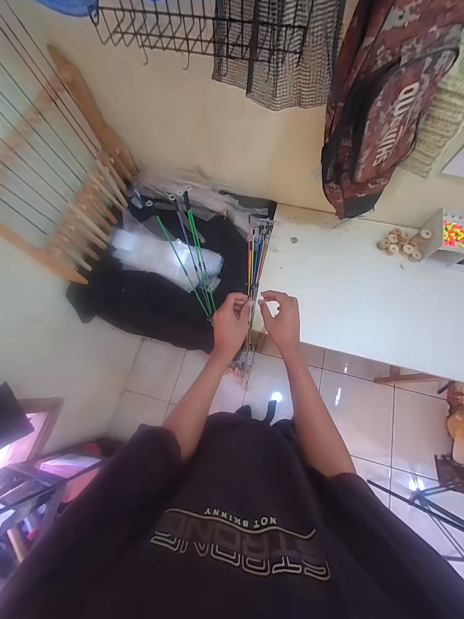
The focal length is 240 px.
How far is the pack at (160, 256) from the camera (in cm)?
79.7
